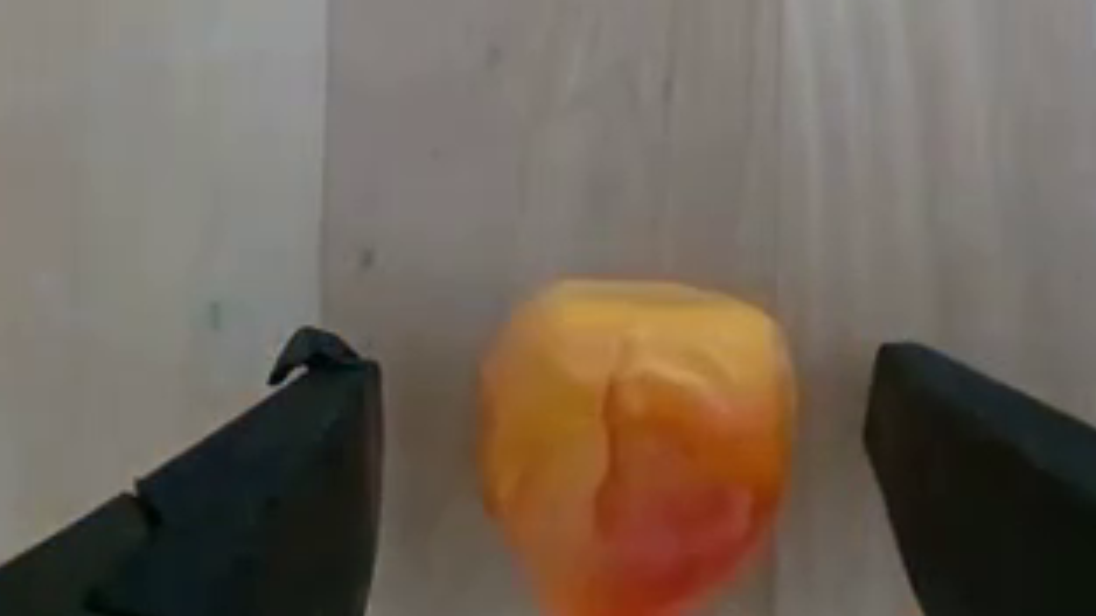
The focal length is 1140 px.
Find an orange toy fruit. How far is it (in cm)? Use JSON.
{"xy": [639, 397], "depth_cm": 8.6}
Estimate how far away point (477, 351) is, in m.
0.113
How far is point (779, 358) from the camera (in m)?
0.093
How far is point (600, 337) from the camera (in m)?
0.089
